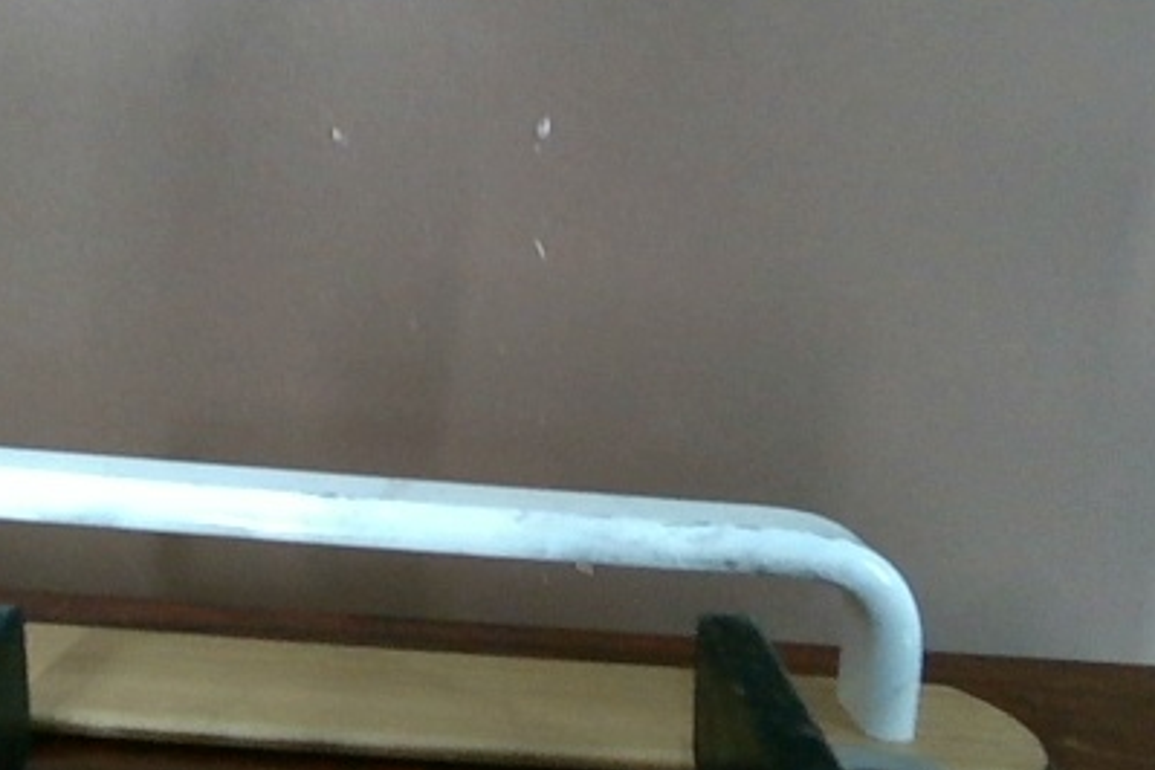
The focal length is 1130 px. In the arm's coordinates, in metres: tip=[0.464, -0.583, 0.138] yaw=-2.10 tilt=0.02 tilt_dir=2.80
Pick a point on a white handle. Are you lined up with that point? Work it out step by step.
White handle: at (340, 516)
Where the gripper would land: (396, 410)
Offset right in the image ~ -0.004 m
Offset up in the image ~ 0.019 m, ignoring height (the point only appears below the landing spot because of the viewpoint)
Image right, in the arm's axes = (cos(yaw), sin(yaw)) = (cos(-2.10), sin(-2.10)) = (-0.505, -0.863)
Image up, in the arm's axes = (-sin(yaw), cos(yaw)) = (0.863, -0.505)
Move = offset right * image right + offset up * image up = -0.004 * (-0.505, -0.863) + 0.019 * (0.863, -0.505) = (0.018, -0.006) m
Goal = tip + move = (0.464, -0.583) + (0.018, -0.006) = (0.482, -0.589) m
Distance to move = sqrt(0.018**2 + (-0.006)**2) = 0.019 m
Lined up (within 0.02 m)? 0.019 < 0.02, so yes
